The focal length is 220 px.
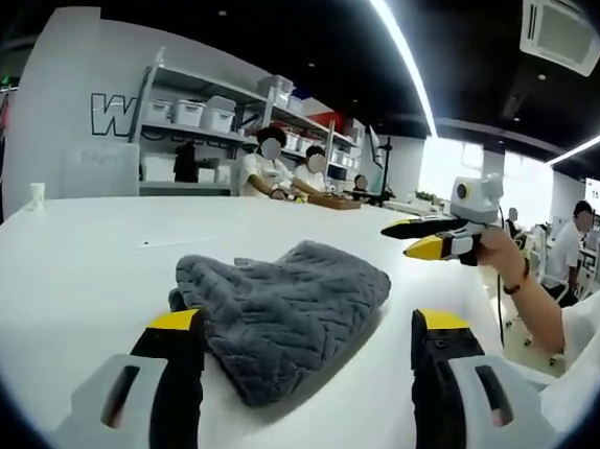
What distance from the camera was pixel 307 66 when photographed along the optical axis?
2793 millimetres

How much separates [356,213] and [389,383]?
1123mm

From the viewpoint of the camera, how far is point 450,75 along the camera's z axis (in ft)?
7.126

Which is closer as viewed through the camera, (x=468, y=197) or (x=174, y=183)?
(x=468, y=197)

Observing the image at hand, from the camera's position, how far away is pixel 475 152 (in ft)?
13.549

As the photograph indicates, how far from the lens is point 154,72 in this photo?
4.168 ft

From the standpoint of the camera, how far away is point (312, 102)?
4.014 m

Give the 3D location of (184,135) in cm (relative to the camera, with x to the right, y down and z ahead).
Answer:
(-135.6, -102.7, 218.0)

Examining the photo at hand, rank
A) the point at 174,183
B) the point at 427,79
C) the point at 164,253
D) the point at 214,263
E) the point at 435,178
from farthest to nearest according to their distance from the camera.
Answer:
the point at 435,178
the point at 427,79
the point at 174,183
the point at 164,253
the point at 214,263

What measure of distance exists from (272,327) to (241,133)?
2.658m

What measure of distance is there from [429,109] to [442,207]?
67.87 inches

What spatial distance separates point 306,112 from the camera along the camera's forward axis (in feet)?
12.967

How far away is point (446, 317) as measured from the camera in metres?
0.084

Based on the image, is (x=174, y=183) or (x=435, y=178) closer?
(x=174, y=183)

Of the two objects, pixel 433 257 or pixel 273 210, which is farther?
pixel 273 210

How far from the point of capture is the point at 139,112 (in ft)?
4.379

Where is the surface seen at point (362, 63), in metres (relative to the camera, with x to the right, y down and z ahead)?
(0.906, -2.366, 2.525)

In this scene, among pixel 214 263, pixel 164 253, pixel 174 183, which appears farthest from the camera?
pixel 174 183

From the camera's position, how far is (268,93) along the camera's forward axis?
2543 mm

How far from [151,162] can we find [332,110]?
4.108 meters

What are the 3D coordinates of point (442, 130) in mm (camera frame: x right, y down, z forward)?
(3554, -2328, 4306)

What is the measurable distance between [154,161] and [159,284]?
2069 millimetres

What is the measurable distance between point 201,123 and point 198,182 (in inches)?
26.19
